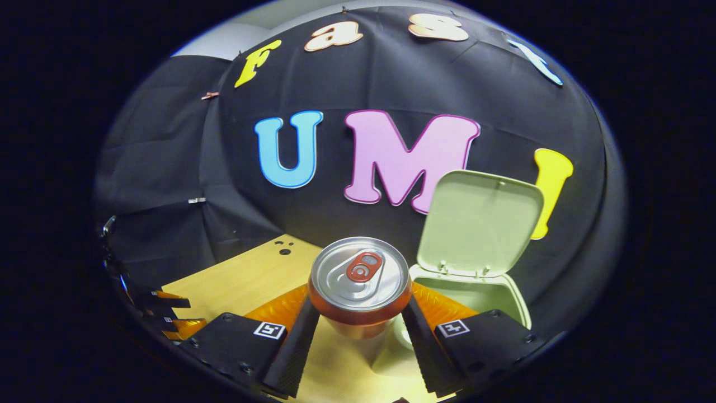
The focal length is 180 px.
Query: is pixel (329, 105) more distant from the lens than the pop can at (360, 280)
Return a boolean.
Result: True
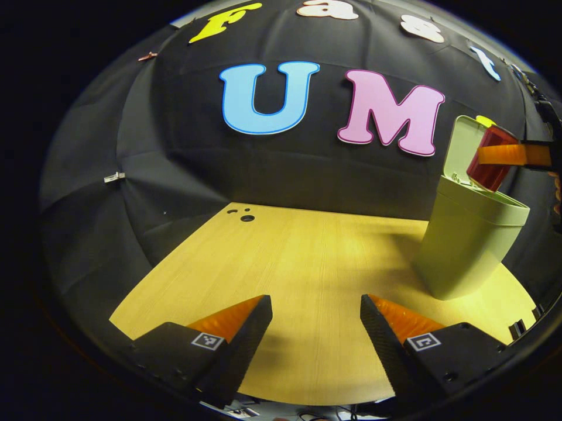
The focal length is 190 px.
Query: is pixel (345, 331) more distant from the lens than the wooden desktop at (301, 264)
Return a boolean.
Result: False
